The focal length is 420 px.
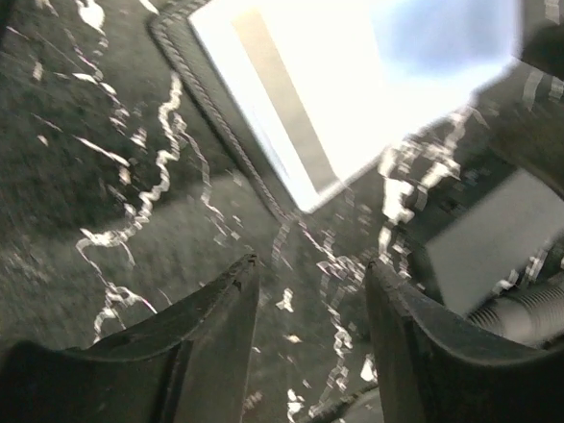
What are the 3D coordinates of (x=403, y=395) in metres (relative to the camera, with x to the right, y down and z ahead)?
(0.026, 0.040, 0.087)

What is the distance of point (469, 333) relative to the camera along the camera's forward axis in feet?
0.25

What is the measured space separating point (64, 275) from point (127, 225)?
3.1 cm

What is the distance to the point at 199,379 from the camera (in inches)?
3.15

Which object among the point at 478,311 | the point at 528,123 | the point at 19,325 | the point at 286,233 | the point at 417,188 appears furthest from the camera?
the point at 478,311

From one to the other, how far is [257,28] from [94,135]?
0.218 ft

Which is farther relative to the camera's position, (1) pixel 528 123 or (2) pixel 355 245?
(2) pixel 355 245

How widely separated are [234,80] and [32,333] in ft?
0.43

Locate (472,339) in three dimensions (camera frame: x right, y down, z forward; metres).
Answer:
(0.035, 0.023, 0.072)

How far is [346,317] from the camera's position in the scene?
27.0cm

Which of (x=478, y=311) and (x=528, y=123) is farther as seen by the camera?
(x=478, y=311)

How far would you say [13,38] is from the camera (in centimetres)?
12.5

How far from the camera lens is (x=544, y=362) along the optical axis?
0.126 ft

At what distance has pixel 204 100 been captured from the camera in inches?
6.20

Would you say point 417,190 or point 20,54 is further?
point 417,190

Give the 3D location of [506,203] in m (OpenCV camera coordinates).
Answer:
(0.138, -0.005, 0.242)

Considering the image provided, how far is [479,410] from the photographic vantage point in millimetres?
51

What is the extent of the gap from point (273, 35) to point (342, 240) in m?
0.12

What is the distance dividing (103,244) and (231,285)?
0.08 meters

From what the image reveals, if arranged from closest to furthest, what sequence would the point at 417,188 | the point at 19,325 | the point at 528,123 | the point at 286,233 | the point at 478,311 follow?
the point at 528,123, the point at 19,325, the point at 286,233, the point at 417,188, the point at 478,311

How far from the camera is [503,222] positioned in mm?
252

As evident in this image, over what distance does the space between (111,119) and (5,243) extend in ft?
0.19

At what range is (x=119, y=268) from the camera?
178 millimetres
